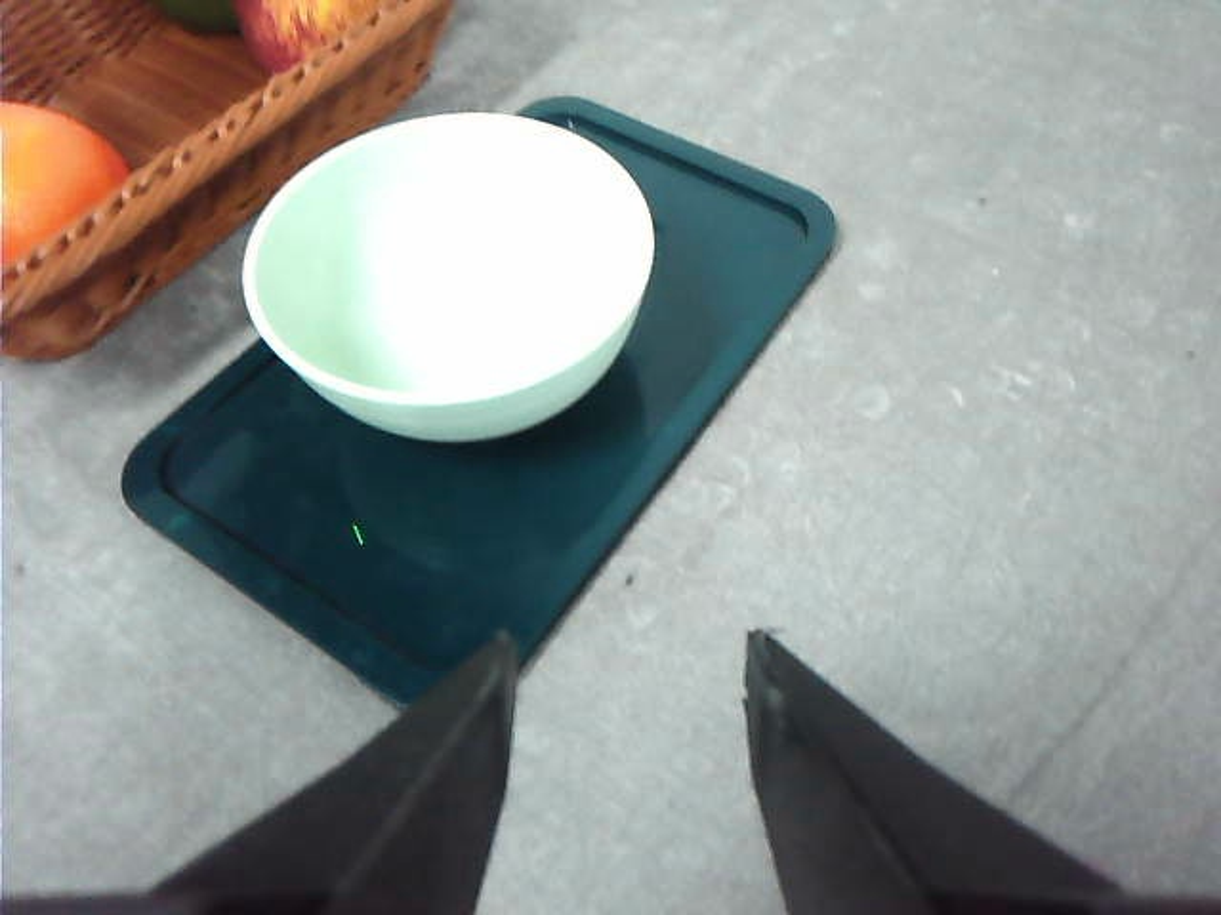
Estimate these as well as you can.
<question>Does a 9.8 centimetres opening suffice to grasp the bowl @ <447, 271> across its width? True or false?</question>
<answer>False</answer>
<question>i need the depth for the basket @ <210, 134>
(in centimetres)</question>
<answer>32.3 centimetres</answer>
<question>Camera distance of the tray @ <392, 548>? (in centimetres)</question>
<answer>29.3 centimetres</answer>
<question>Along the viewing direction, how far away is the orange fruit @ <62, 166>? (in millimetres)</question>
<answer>307 millimetres</answer>
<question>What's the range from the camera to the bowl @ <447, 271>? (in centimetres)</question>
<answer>33.6 centimetres</answer>
